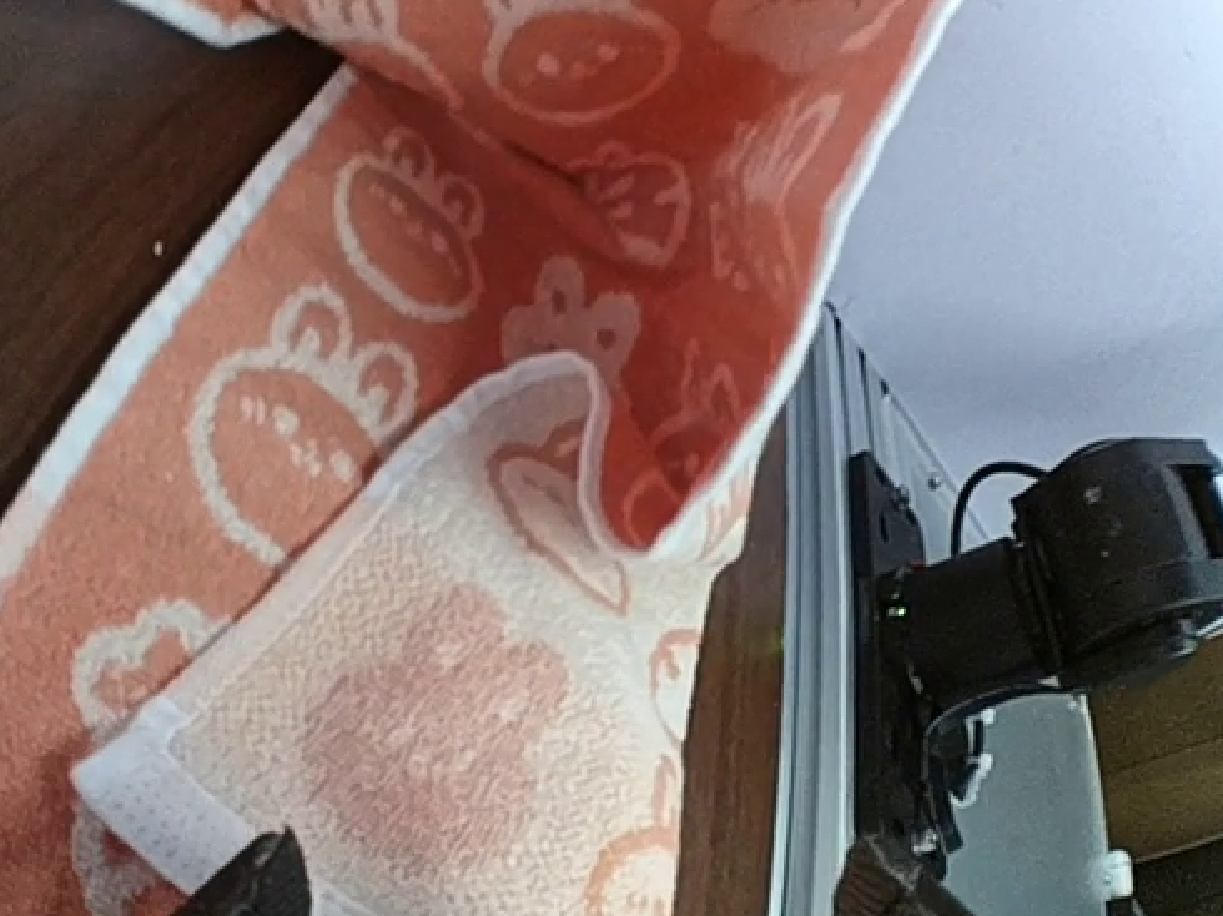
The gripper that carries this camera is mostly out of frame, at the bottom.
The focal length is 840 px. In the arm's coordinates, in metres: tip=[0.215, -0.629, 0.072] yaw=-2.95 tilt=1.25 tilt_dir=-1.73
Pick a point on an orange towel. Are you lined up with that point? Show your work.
Orange towel: at (535, 248)
Where the gripper would land if lowered vertically: (356, 907)
Gap right in the picture ≈ 0.022 m
Gap up in the picture ≈ 0.179 m
Picture right, in the arm's axes = (cos(yaw), sin(yaw)) = (cos(-2.95), sin(-2.95)) = (-0.982, -0.190)
Picture up, in the arm's axes = (-sin(yaw), cos(yaw)) = (0.190, -0.982)
Move = gap right × picture right + gap up × picture up = 0.022 × (-0.982, -0.190) + 0.179 × (0.190, -0.982) = (0.012, -0.180) m
New position = tip + move = (0.215, -0.629) + (0.012, -0.180) = (0.227, -0.809) m
Distance to move = √(0.012² + (-0.180)²) = 0.180 m
Lined up (within 0.02 m)? 0.180 ≥ 0.02, so no
